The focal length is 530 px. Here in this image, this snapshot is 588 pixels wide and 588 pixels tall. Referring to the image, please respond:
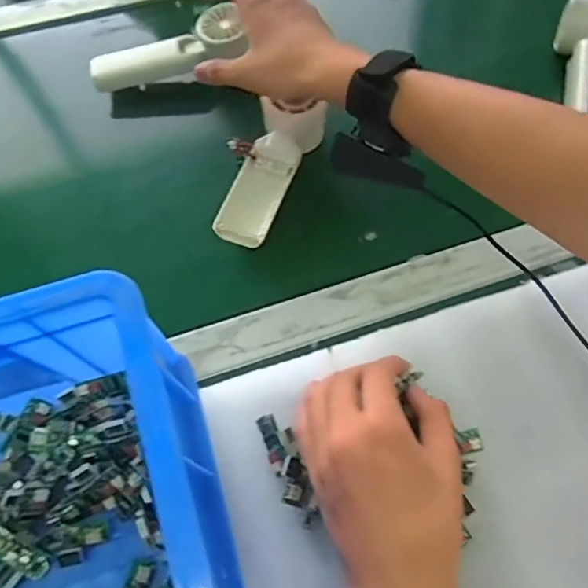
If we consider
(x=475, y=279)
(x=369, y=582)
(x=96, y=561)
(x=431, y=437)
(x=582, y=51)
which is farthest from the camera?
(x=582, y=51)

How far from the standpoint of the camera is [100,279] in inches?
11.15

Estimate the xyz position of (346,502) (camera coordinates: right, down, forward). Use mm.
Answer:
(28, 107, 275)

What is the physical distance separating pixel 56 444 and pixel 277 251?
240mm

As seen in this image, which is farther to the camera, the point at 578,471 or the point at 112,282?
the point at 578,471

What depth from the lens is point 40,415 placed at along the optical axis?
36.8cm

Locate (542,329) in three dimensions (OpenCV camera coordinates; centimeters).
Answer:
(18.1, 2.6, 37.1)

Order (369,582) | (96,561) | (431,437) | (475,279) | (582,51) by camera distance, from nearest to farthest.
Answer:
(369,582) → (431,437) → (96,561) → (475,279) → (582,51)

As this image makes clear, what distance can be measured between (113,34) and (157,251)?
26.9 cm

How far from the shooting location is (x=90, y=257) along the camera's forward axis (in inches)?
20.30

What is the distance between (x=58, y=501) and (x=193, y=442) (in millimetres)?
83

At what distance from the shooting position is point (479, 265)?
0.421 metres

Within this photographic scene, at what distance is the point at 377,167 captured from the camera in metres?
0.389

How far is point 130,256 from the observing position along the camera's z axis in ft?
1.661

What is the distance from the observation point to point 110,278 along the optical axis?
283mm

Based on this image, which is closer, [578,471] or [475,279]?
[578,471]

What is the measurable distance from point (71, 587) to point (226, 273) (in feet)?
0.872

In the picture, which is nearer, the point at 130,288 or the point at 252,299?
the point at 130,288

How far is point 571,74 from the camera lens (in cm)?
50.2

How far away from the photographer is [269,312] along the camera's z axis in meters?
0.435

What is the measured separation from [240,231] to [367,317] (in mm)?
126

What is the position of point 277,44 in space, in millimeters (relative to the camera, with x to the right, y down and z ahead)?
(-11, -181, 391)

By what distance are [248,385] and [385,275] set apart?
14.6 cm
